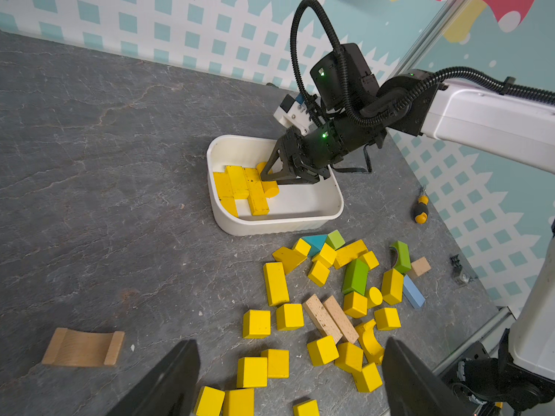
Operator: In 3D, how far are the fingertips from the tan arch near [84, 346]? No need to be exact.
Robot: About 0.28 m.
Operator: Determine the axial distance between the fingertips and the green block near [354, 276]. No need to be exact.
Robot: About 0.29 m.
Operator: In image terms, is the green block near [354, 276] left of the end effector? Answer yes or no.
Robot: No.
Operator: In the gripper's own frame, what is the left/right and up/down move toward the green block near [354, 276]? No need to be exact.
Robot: 0.12 m right, 0.20 m down.
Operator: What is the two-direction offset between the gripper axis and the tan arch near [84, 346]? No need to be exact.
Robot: 0.21 m left, 0.14 m down.
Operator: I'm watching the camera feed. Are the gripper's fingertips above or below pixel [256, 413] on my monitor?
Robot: Above.
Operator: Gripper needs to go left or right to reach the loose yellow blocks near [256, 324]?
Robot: Left.
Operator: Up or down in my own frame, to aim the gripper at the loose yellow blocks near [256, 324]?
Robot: Down.
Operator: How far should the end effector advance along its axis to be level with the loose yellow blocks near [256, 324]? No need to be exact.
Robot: About 0.17 m.
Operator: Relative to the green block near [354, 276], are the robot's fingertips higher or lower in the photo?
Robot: Lower.
